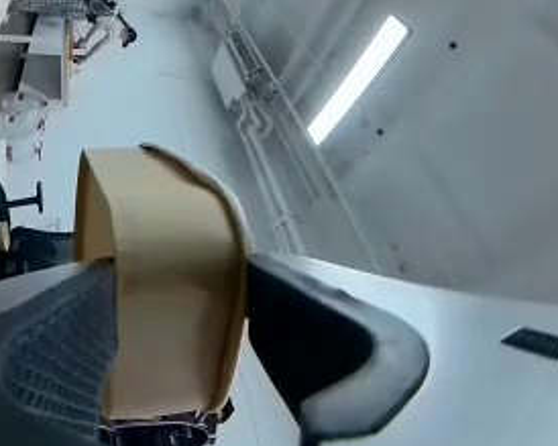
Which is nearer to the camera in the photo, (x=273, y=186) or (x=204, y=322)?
(x=204, y=322)

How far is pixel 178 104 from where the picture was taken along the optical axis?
144.96 inches

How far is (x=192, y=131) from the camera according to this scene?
3646mm

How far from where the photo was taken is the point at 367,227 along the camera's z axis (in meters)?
3.456

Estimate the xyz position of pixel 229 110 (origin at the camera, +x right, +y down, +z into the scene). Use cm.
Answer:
(-65.8, -155.2, 411.9)

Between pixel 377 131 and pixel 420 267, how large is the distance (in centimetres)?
134.9

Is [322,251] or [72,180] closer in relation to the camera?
[72,180]

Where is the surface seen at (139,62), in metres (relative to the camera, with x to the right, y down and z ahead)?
(-1.901, -2.203, 3.569)

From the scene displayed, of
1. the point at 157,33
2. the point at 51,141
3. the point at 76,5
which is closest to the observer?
the point at 76,5

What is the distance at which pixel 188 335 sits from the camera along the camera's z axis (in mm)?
122

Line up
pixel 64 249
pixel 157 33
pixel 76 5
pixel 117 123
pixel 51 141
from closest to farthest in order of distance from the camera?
pixel 64 249
pixel 76 5
pixel 51 141
pixel 117 123
pixel 157 33

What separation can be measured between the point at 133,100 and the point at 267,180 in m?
1.970

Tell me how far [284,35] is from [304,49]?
0.612 meters

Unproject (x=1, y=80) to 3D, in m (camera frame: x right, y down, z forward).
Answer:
(-2.652, -1.205, 1.928)

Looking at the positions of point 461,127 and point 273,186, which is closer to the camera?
point 461,127

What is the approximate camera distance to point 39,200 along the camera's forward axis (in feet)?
4.754

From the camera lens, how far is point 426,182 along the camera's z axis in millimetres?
2838

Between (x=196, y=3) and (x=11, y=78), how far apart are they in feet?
11.606

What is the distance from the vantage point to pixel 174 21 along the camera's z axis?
430.5 cm

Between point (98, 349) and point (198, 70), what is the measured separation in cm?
477.5

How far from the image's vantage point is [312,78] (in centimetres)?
328.0

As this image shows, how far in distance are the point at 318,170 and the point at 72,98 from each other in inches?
119.23

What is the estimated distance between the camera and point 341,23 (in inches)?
110.39
